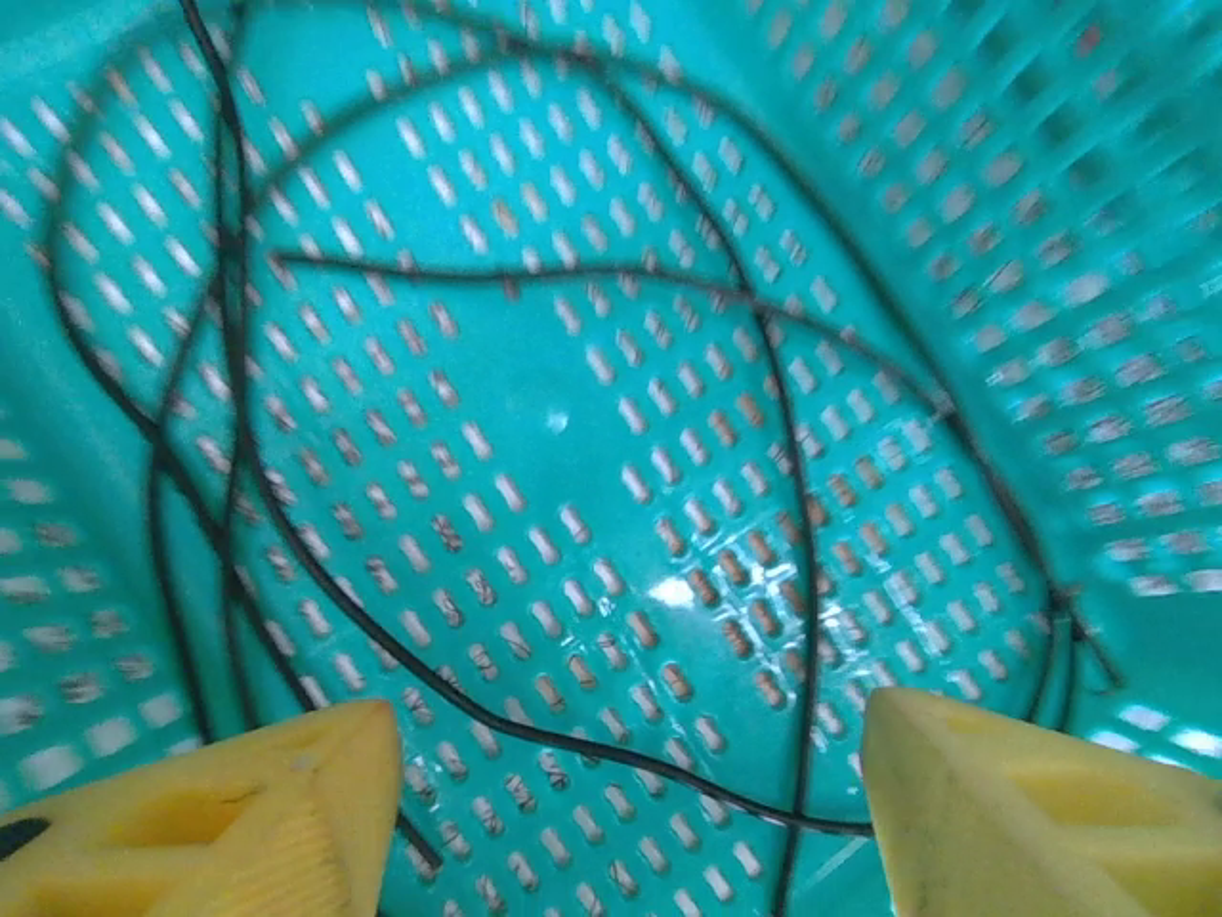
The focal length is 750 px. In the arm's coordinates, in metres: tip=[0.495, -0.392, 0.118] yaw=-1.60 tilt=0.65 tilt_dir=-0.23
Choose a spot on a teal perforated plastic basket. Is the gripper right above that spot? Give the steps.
Teal perforated plastic basket: pixel (537, 476)
Going straight down, the gripper lands at: (574, 669)
Gap right in the image: about -0.009 m
Gap up in the image: about 0.046 m
Image right, in the arm's axes = (cos(yaw), sin(yaw)) = (cos(-1.60), sin(-1.60)) = (-0.029, -1.000)
Image up, in the arm's axes = (-sin(yaw), cos(yaw)) = (1.000, -0.029)
Move = gap right * image right + gap up * image up = -0.009 * (-0.029, -1.000) + 0.046 * (1.000, -0.029) = (0.046, 0.008) m
Goal = tip + move = (0.495, -0.392) + (0.046, 0.008) = (0.541, -0.384) m
Distance to move = sqrt(0.046^2 + 0.008^2) = 0.047 m
Lined up (within 0.02 m)? 0.047 >= 0.02, so no
